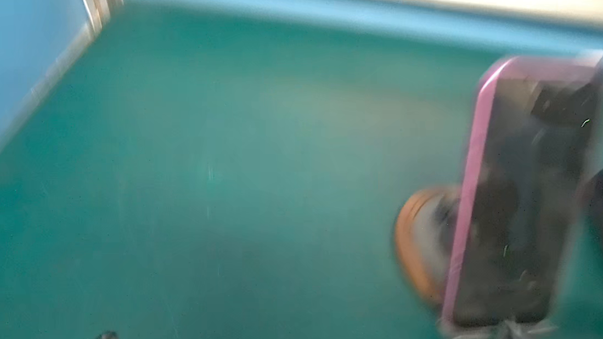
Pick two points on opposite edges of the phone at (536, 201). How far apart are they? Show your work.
True size ≈ 5.9 cm
Endpoints: (460, 190), (581, 208)
Apparent size = sqrt((581 - 460)^2 + (208 - 190)^2) = 122 px
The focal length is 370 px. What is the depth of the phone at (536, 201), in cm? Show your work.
Depth = focal length * true size / apparent size = 370 * 5.9 / 122 = 17.9 cm
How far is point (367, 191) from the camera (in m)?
0.277
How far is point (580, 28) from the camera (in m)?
0.397
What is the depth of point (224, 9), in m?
0.413
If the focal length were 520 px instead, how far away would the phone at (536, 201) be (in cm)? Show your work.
Depth = focal length * true size / apparent size = 520 * 5.9 / 122 = 25.1 cm
